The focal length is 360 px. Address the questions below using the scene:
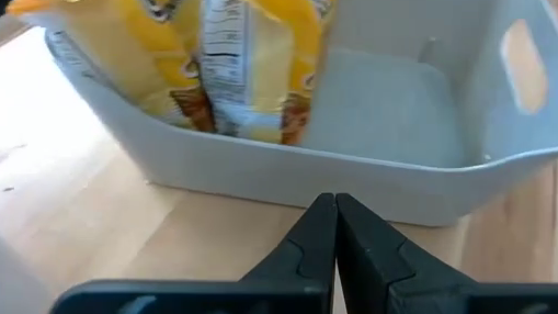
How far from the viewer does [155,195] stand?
17.9 cm

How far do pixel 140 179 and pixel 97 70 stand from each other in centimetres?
7.1

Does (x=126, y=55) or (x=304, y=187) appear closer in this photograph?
(x=126, y=55)

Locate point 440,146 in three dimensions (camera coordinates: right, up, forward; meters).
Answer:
(0.095, 0.006, 0.203)

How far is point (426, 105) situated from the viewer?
22.0 centimetres

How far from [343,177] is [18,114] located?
0.595 feet

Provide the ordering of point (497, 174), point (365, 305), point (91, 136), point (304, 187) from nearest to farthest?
point (365, 305)
point (497, 174)
point (304, 187)
point (91, 136)

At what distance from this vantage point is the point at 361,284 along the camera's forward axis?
0.246 feet

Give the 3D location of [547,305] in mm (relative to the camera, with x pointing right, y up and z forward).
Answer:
(27, -15, 34)

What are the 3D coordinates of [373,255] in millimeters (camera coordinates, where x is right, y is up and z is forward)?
(18, -19, 67)

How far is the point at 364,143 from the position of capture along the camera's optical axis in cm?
20.1

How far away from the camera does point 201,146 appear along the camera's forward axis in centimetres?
13.8

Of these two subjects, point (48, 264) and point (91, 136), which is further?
point (91, 136)

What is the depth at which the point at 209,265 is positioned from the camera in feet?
0.528

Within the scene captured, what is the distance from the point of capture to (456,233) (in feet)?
0.570

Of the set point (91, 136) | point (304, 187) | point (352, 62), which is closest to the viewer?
point (304, 187)

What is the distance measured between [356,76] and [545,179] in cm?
12.8

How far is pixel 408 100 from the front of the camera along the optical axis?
0.222 metres

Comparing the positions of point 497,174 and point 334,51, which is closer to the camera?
point 497,174

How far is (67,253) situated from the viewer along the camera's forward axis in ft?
0.529

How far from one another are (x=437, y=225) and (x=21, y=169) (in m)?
0.208

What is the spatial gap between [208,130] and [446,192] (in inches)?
4.11

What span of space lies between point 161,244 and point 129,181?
1.51 inches
